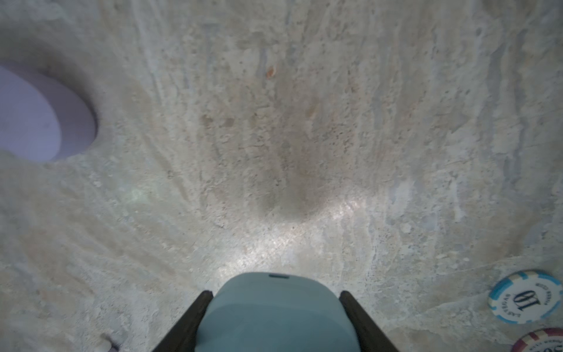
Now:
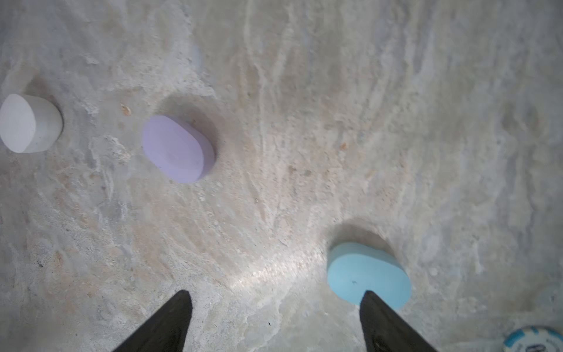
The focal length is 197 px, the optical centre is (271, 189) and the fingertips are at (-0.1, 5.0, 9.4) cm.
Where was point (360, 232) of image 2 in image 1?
[312, 193]
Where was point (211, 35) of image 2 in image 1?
out of view
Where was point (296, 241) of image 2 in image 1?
[233, 220]
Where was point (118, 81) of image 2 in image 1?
out of view
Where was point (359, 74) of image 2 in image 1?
out of view
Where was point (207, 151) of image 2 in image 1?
[74, 111]
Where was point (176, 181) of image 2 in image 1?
[53, 165]
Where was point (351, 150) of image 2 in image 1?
[281, 76]
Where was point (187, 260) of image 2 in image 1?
[103, 268]
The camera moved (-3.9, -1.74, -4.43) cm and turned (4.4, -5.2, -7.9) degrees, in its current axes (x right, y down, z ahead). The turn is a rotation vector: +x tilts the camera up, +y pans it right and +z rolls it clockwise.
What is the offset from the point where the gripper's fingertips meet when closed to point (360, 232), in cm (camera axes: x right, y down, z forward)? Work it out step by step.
In image 1: (312, 193)
Lens distortion: small
Corrected for the turn = (312, 193) rotated by (-4.4, 5.2, 7.9) degrees = (329, 215)
Shift in x = 329 - 360 = -31 px
Pixels from centre = 329 - 271 = 58 px
Depth = (focal length × move right - pixels from centre × move ahead) / shift = (197 × (-3.9) - 58 × (-4.43)) / (-31) = (-768.3 - (-256.94)) / (-31) = -511.36 / (-31) = 16.5 cm
Right of the camera ≈ 7.5 cm
Down from the camera ≈ 3.3 cm
Offset = (right, down, depth) - fingertips = (7.5, 3.3, 16.5) - (-0.1, 5.0, 9.4) = (7.6, -1.7, 7.1) cm
Between the fingers? no
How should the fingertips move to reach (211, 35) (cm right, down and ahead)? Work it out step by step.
In image 1: out of view, so can't triangulate
Estimated depth ≈ 15.5 cm
Right of the camera ≈ -4.7 cm
Down from the camera ≈ -11.4 cm
Offset = (right, down, depth) - fingertips = (-4.7, -11.4, 15.5) - (-0.1, 5.0, 9.4) = (-4.6, -16.4, 6.1) cm
Between the fingers? no
